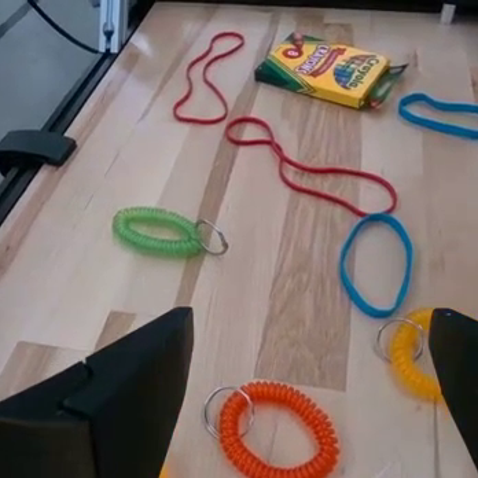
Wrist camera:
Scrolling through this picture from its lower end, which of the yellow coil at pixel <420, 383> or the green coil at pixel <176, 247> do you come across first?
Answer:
the yellow coil
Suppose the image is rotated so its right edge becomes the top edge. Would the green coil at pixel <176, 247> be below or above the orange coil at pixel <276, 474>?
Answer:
below
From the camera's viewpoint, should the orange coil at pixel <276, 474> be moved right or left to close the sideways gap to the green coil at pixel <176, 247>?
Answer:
left
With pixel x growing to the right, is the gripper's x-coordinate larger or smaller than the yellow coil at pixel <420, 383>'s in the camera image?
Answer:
smaller
